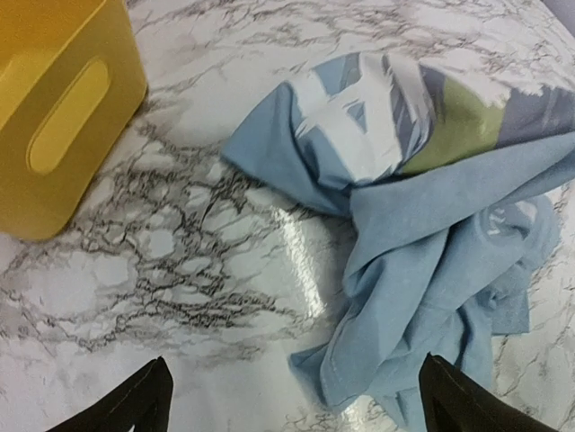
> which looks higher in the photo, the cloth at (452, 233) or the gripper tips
the cloth at (452, 233)
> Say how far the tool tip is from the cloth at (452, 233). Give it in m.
0.103 m
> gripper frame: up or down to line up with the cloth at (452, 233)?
up
